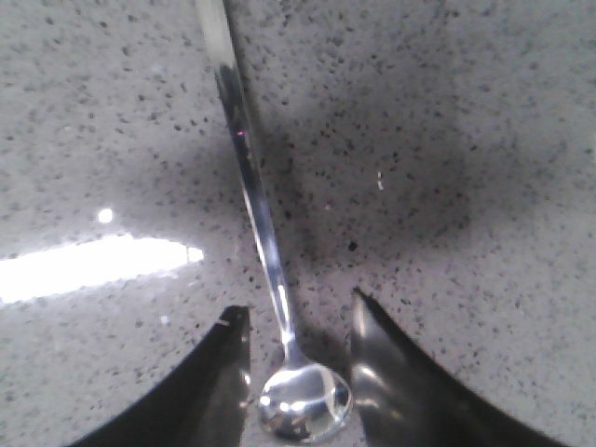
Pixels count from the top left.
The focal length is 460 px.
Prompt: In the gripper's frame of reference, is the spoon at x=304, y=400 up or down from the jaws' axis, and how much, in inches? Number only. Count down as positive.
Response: 2.5

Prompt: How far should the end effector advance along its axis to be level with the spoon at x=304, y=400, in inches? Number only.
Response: 1.9

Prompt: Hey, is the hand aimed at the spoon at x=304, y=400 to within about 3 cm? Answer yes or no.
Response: no

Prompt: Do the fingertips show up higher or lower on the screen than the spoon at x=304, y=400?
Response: higher

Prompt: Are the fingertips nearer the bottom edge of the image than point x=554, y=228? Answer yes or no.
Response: yes

